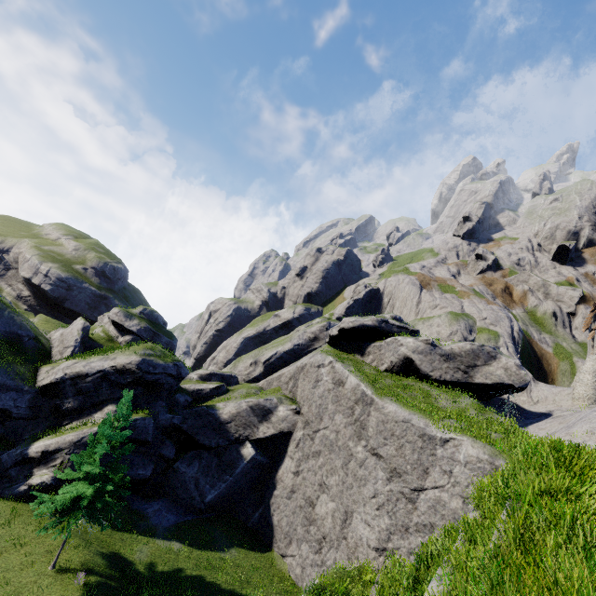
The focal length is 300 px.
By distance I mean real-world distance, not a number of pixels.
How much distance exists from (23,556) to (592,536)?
28157 millimetres

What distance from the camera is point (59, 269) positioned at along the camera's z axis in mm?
47031

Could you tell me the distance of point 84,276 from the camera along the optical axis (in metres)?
50.7

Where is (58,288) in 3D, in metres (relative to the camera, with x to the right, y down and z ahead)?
(-36.92, -1.51, 45.88)

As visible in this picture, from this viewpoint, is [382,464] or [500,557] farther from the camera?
[382,464]

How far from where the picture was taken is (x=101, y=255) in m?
56.0

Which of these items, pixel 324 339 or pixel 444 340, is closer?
pixel 444 340

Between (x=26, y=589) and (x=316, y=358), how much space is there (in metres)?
24.5

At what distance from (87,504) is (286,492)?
54.5 ft

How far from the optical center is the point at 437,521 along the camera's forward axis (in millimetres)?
16938

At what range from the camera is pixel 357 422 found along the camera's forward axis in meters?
24.0

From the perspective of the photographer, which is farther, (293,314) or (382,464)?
(293,314)

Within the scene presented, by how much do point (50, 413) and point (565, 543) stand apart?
1340 inches

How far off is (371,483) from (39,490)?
24.9 m

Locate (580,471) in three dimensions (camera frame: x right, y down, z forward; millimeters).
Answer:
(8032, 4936, 8469)

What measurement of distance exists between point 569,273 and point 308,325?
191 feet

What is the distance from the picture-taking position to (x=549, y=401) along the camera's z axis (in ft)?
109

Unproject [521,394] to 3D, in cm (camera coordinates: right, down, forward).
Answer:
(2607, 1122, 3469)

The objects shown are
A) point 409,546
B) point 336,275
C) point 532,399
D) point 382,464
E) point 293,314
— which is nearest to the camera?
point 409,546

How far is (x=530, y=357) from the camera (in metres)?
44.2

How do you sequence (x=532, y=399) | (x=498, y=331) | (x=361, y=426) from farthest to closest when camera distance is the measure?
(x=498, y=331), (x=532, y=399), (x=361, y=426)

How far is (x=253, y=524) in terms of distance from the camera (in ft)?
95.7

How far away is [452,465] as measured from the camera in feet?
57.2
